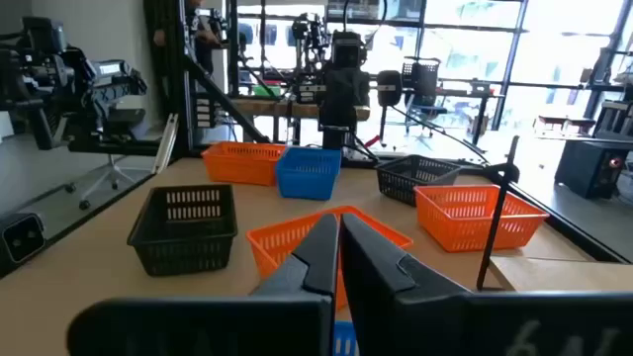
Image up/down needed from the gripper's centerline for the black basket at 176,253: down
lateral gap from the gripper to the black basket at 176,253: left 6.7 in
